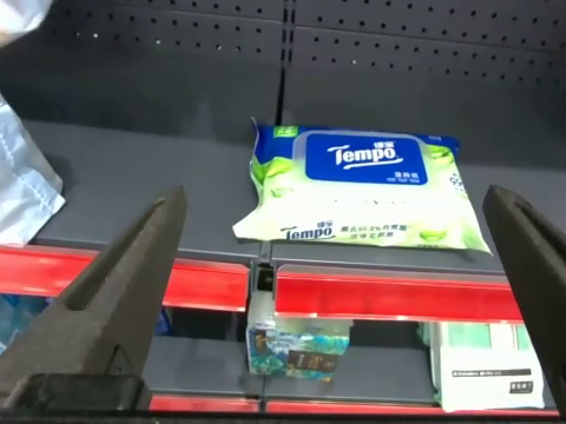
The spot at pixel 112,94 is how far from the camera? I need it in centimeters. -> 43.4 centimeters
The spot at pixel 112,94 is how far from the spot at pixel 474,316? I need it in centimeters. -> 42.7 centimeters
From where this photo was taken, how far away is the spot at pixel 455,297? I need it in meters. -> 0.323 meters
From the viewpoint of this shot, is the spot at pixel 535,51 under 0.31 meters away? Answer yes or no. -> no
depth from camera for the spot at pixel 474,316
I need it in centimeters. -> 33.4 centimeters
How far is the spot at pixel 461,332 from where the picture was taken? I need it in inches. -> 25.1 inches
